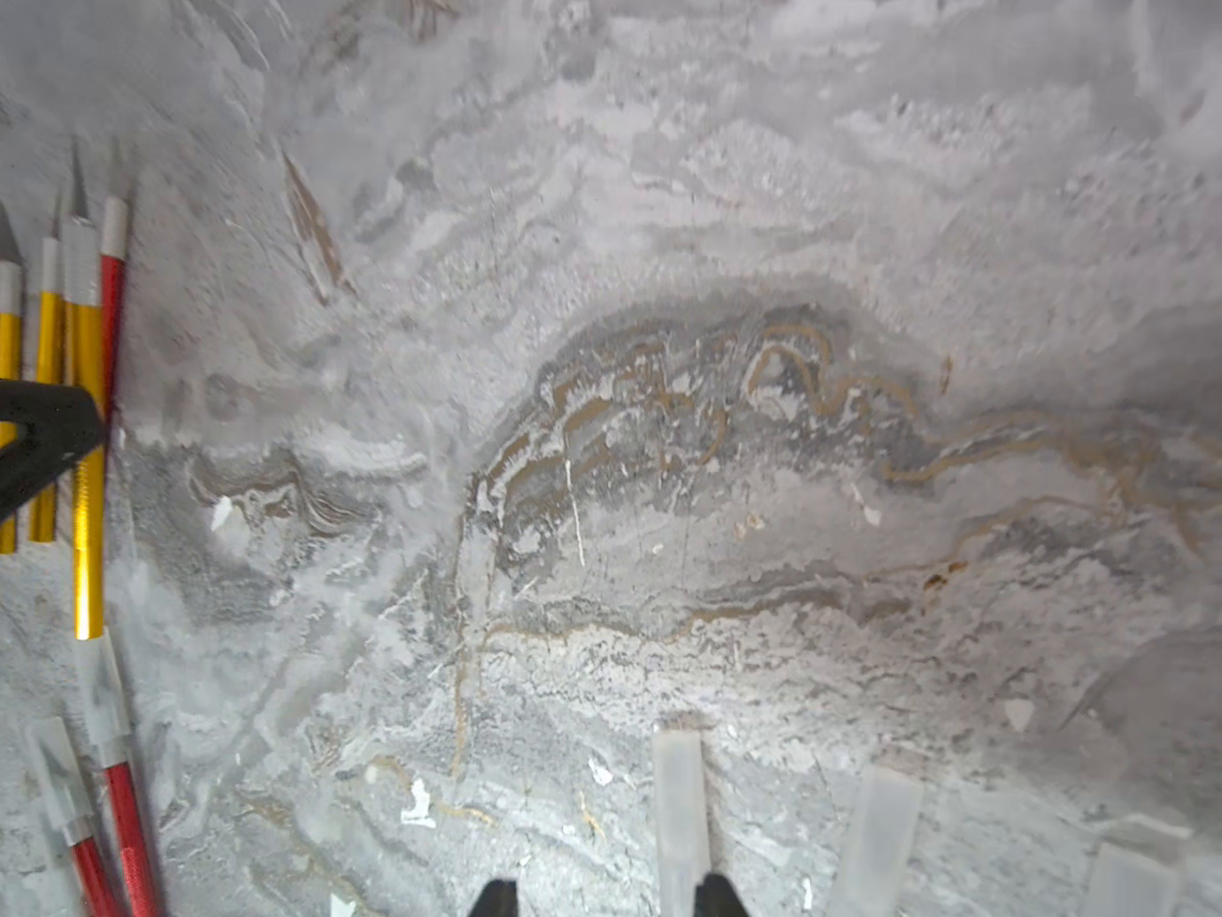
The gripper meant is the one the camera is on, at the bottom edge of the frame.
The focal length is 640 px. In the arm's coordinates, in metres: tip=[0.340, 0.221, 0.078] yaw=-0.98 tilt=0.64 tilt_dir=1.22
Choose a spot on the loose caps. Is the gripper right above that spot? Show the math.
Loose caps: at (679, 830)
Going straight down, the gripper lands at: (728, 782)
Error right in the image ≈ -0.010 m
Error up in the image ≈ -0.009 m
Image right, in the arm's axes = (cos(yaw), sin(yaw)) = (cos(-0.98), sin(-0.98)) = (0.557, -0.830)
Image up, in the arm's axes = (-sin(yaw), cos(yaw)) = (0.830, 0.557)
Move = error right × image right + error up × image up = -0.010 × (0.557, -0.830) + (-0.009) × (0.830, 0.557) = (-0.013, 0.003) m
Goal = tip + move = (0.340, 0.221) + (-0.013, 0.003) = (0.327, 0.224) m
Distance to move = √((-0.013)² + 0.003²) = 0.013 m
Lined up (within 0.02 m)? 0.013 < 0.02, so yes
